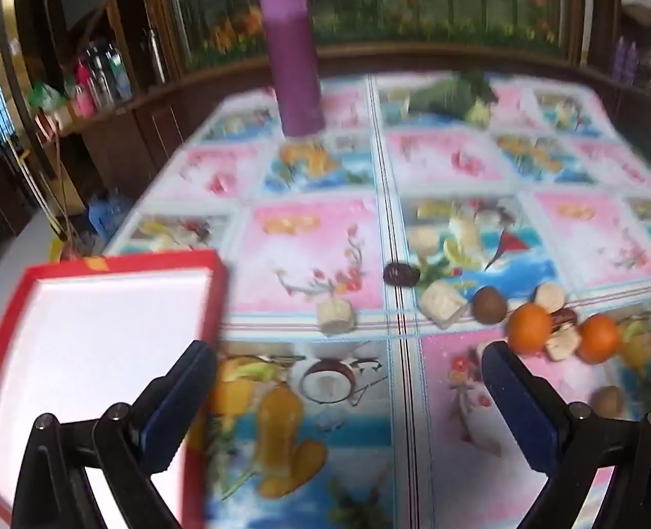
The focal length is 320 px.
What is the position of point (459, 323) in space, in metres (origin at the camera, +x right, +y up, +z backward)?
(0.086, -0.039, -0.190)

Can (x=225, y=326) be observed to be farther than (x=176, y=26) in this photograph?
No

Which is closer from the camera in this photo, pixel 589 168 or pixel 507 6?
pixel 589 168

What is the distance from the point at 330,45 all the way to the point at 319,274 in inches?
48.00

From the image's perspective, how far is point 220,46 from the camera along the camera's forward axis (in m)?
1.080

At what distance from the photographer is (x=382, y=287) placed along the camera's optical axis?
0.725ft

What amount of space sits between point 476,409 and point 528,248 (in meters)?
0.144

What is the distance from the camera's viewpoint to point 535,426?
62 mm

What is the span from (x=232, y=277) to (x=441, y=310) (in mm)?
163

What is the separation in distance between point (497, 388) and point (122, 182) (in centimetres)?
176.3

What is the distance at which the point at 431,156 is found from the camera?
33.4 cm

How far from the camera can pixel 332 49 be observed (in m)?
1.047

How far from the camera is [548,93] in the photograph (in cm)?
40.5

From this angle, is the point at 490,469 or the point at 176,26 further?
the point at 176,26

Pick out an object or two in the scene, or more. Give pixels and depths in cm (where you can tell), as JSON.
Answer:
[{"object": "red tray", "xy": [4, 314]}, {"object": "dark date", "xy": [401, 274], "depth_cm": 21.1}, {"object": "tablecloth", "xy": [312, 253], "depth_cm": 25.5}, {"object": "purple cylinder", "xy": [291, 57], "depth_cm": 33.1}]

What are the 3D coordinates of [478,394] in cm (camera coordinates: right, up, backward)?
(8.6, -7.5, -15.5)

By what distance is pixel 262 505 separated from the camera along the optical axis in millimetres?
131

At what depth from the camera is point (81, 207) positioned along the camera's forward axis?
155.1 cm
